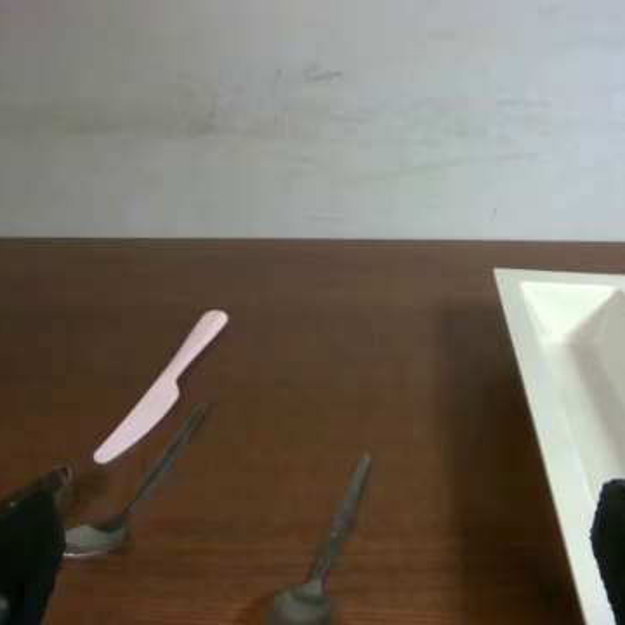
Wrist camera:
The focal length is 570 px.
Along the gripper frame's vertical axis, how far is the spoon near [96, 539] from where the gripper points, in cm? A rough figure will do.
The up/down offset of the spoon near [96, 539] from the tool axis, in the end effector's frame, is 15 cm down.
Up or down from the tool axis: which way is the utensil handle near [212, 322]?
In the end effector's frame, pointing straight at the utensil handle near [212, 322] requires the gripper to move down.
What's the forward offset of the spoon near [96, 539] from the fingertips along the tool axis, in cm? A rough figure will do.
In the gripper's forward direction, the gap from the tips to the spoon near [96, 539] measures 13 cm.
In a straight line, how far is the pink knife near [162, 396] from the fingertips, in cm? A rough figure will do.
From the fingertips, the distance to the pink knife near [162, 396] comes to 31 cm.
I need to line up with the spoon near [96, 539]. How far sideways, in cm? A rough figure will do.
The side-to-side move that centers the gripper on the spoon near [96, 539] is 12 cm left.
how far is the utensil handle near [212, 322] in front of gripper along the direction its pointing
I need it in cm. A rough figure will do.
The approach depth from the fingertips to the utensil handle near [212, 322] is about 34 cm.
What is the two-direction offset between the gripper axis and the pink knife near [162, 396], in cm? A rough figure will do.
The in-plane displacement from the gripper axis to the pink knife near [162, 396] amounts to 11 cm left and 15 cm down.
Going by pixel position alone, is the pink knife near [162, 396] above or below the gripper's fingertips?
The pink knife near [162, 396] appears above the gripper's fingertips in the camera image.
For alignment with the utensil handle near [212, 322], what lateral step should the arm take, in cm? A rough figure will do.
The left/right displacement of the utensil handle near [212, 322] relative to the tool tip is 10 cm left.
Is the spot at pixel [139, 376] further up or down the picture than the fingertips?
In the picture, the spot at pixel [139, 376] appears further up.
